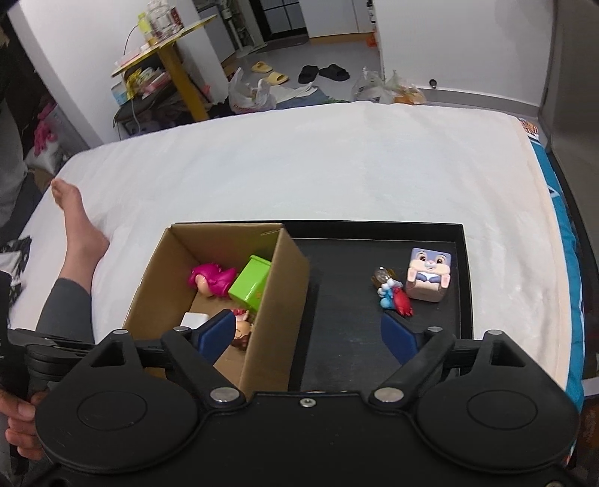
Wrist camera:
What distance is point (x=423, y=318) from the camera at? Report lengths in m. Digits only.
=> 0.276
does point (x=305, y=127) sit further than 1m away from the lens
=> no
Point (x=256, y=31) — depth? Report lengths in m. Digits only.
=> 2.459
Tell me the distance from the viewpoint to point (x=303, y=193). Report lengths in m. Digits only.
=> 0.429
